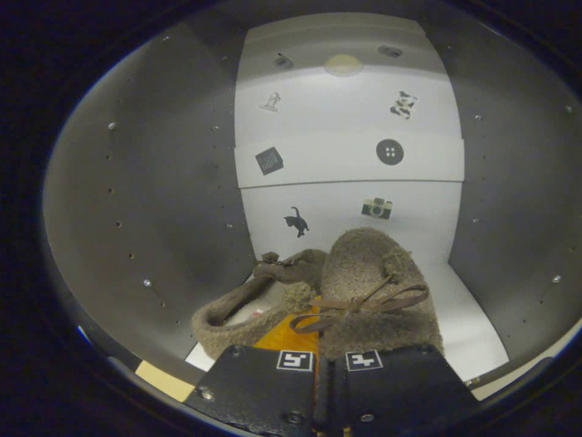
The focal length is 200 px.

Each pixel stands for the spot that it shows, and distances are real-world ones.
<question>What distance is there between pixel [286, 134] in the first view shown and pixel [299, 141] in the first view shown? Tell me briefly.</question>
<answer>Roughly 2.3 centimetres in a straight line.</answer>
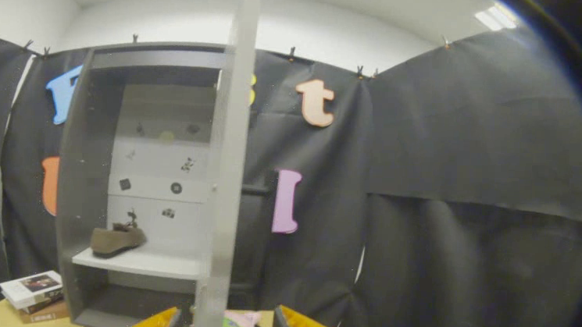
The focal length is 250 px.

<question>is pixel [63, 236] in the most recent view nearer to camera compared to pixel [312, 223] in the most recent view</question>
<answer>yes</answer>
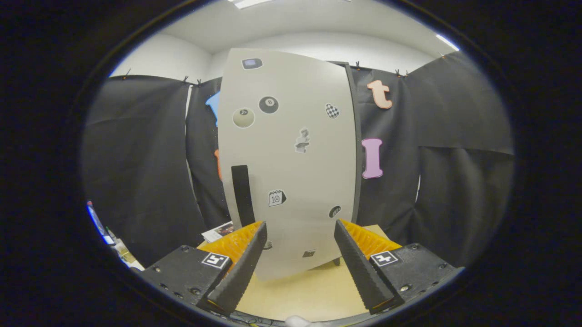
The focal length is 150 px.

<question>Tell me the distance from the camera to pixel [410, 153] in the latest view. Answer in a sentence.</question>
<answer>It's about 81.6 centimetres away.</answer>
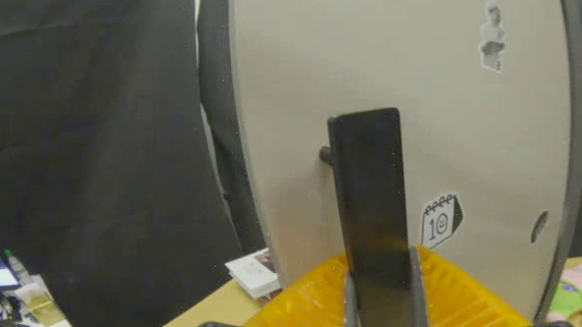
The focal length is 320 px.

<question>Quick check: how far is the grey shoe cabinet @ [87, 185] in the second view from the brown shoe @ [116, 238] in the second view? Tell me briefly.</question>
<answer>Straight line: 18.4 centimetres.</answer>
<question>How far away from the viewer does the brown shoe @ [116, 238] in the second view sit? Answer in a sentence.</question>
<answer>It's 48.0 centimetres away.</answer>
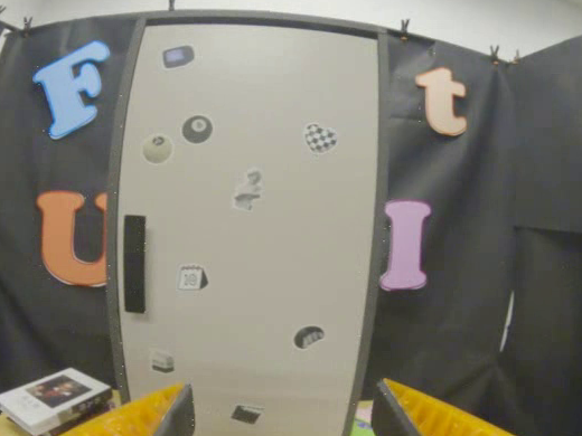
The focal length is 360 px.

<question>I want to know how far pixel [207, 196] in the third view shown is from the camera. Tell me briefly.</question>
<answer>Looks like 92.3 centimetres.</answer>
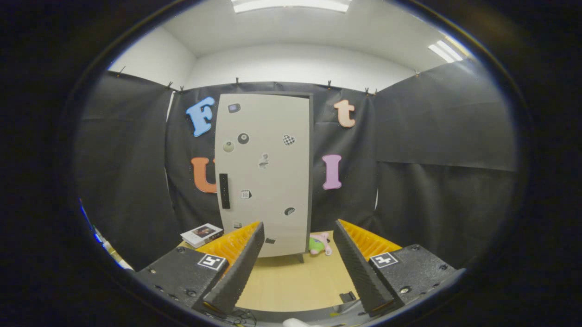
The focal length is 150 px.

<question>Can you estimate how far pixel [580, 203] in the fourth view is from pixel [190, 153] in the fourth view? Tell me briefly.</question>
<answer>Somewhere around 129.2 centimetres.</answer>
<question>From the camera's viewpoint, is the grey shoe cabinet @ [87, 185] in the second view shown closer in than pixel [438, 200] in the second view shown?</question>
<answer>yes</answer>
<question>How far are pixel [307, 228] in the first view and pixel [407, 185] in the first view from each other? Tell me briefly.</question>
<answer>16.8 centimetres</answer>
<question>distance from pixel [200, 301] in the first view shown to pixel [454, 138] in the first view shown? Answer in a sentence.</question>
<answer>It's about 43.4 centimetres.</answer>
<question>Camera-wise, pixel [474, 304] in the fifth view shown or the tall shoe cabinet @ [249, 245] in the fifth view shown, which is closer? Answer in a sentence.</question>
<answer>I'd say the tall shoe cabinet @ [249, 245] in the fifth view shown.</answer>
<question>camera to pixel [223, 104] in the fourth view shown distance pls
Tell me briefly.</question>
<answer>Approximately 110.4 centimetres.</answer>
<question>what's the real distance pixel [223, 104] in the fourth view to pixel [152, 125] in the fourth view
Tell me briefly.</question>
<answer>~27.9 centimetres</answer>
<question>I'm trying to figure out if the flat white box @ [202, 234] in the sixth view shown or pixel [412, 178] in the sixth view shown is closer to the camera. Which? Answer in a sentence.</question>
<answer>It looks like the flat white box @ [202, 234] in the sixth view shown is nearer.</answer>
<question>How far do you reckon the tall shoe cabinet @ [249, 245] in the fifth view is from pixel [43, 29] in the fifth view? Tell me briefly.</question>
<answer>approx 128.1 centimetres</answer>
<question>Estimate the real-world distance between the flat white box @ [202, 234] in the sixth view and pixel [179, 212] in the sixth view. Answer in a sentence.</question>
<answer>The distance is about 46.6 centimetres.</answer>
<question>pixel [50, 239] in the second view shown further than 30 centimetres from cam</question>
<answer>yes</answer>
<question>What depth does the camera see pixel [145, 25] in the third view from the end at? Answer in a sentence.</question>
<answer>It's about 91.5 centimetres away.</answer>
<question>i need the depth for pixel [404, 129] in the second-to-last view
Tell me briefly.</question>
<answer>Somewhere near 108.3 centimetres.</answer>
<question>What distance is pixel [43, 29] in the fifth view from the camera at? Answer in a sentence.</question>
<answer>Pixel [43, 29] in the fifth view sits about 89.2 centimetres away.</answer>
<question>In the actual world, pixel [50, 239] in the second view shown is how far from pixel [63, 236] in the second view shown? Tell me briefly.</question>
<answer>Straight line: 57.1 centimetres.</answer>
